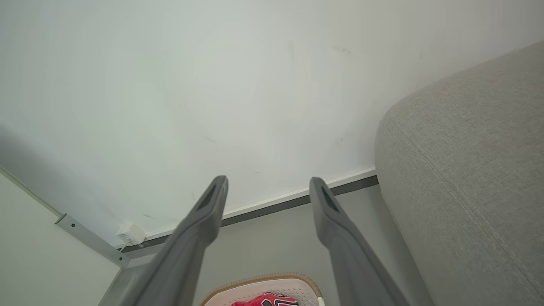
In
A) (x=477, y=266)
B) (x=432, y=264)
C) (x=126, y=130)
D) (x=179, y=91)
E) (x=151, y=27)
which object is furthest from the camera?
(x=126, y=130)

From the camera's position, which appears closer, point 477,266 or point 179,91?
point 477,266

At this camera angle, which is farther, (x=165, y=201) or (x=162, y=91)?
(x=165, y=201)

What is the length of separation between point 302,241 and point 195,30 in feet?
2.092

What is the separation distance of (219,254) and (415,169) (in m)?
0.703

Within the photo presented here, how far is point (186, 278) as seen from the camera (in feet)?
0.218

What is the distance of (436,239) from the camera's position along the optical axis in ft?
0.794

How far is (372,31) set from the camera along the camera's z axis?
1.436ft

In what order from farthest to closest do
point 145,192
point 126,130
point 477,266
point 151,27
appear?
1. point 145,192
2. point 126,130
3. point 151,27
4. point 477,266

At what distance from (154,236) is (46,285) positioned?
15.00 inches

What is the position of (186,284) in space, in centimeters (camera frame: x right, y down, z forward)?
(-2.7, 3.7, 6.6)

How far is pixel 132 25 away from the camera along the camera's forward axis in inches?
18.25

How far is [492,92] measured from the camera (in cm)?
25.9

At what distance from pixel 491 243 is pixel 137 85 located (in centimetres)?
73.5

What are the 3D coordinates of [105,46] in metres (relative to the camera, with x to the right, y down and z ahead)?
(-0.412, -0.307, 0.495)

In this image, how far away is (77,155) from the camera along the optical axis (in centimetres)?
70.9

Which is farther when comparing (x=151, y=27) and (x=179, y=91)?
(x=179, y=91)

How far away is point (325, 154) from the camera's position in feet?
2.079

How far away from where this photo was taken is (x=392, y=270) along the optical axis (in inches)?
18.89

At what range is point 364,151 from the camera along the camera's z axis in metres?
0.619

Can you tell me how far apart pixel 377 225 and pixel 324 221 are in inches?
23.05

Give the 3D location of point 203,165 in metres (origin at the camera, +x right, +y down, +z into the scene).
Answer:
(-0.228, -0.015, 0.695)

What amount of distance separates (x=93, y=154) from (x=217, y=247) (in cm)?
55.1
